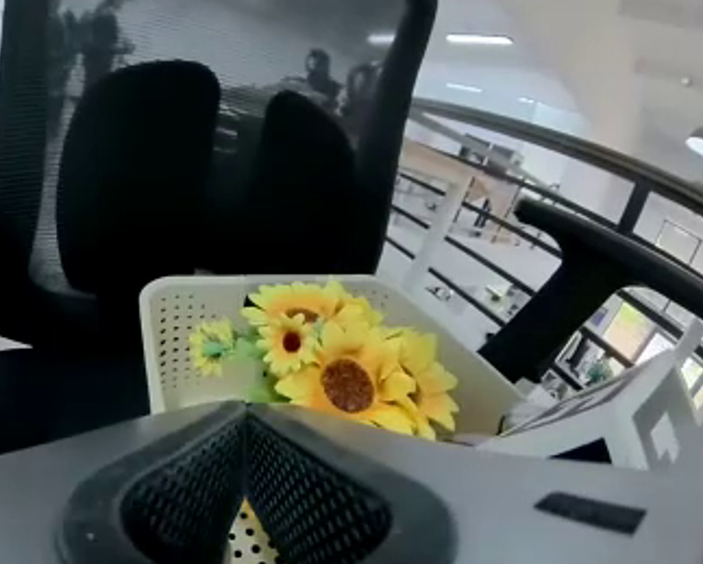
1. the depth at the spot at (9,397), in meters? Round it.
About 0.18 meters.
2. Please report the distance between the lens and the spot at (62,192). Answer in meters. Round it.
About 0.18 meters.
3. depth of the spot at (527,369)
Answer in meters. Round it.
About 0.36 meters.
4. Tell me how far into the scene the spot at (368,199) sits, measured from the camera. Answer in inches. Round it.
About 16 inches.
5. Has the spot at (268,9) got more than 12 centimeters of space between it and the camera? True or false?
True.
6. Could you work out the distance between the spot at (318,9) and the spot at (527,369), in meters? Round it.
About 0.44 meters.
